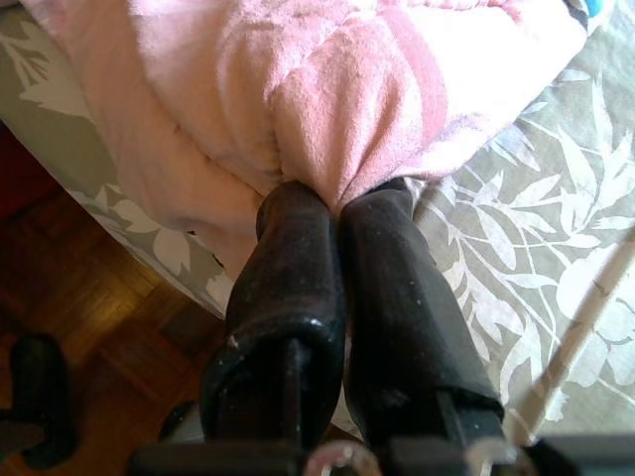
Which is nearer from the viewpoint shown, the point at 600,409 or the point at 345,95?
the point at 345,95

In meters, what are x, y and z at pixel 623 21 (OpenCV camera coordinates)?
(0.220, -0.152, 0.278)

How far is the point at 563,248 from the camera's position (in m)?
0.266

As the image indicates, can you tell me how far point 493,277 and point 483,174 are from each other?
6.9 centimetres

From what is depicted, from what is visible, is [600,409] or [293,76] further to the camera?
[600,409]

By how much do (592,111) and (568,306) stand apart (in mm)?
138

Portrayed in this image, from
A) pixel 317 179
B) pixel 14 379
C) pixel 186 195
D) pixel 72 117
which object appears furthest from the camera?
pixel 14 379

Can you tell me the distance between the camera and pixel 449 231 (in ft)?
0.847

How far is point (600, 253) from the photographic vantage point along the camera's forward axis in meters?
0.270

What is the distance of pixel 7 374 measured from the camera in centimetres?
61.4

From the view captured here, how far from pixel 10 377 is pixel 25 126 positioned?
1.779ft

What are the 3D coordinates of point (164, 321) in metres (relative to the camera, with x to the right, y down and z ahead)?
(-0.244, 0.142, 0.643)

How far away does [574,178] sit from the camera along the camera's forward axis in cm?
27.0

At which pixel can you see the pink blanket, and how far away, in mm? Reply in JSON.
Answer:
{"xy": [337, 89], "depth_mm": 77}

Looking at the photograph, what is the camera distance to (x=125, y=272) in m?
0.645

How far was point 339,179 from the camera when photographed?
73 millimetres

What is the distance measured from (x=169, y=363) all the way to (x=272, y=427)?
0.642 metres

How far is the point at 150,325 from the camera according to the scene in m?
0.640
